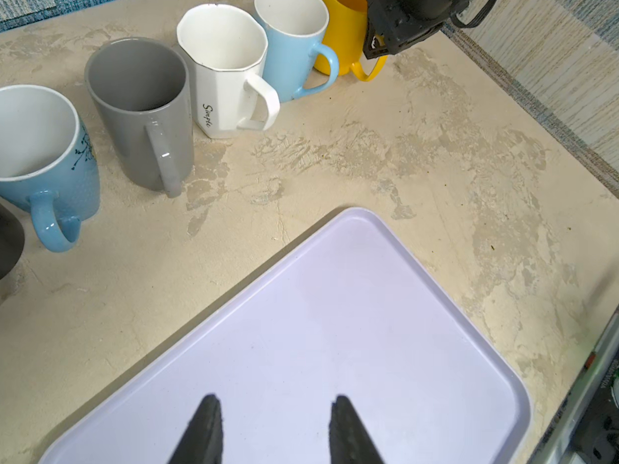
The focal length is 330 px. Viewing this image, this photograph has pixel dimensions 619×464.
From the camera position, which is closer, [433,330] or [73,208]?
[73,208]

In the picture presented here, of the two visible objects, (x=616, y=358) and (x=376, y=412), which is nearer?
(x=376, y=412)

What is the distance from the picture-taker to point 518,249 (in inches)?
17.38

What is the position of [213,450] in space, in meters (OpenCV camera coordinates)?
(-0.023, 0.048, 0.078)

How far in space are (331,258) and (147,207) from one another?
0.660ft

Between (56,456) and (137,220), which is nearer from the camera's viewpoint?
(56,456)

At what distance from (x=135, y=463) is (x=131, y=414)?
0.033 m

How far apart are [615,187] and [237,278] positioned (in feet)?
2.023

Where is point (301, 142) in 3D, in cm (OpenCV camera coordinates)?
(-1.3, -10.7, 42.2)

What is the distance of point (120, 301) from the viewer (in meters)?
0.299

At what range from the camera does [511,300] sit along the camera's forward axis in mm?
410

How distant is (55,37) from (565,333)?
0.699m

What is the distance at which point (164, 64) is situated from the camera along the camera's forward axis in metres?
0.290

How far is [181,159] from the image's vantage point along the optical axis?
329 millimetres

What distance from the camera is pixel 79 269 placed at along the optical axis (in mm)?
300

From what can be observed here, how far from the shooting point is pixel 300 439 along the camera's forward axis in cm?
29.5

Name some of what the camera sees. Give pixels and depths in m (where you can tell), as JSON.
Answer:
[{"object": "glossy yellow mug", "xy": [344, 15], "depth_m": 0.387}, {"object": "pale blue mug", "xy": [294, 40], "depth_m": 0.343}, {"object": "tall grey mug", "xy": [139, 102]}]

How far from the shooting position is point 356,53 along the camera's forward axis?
43.4cm
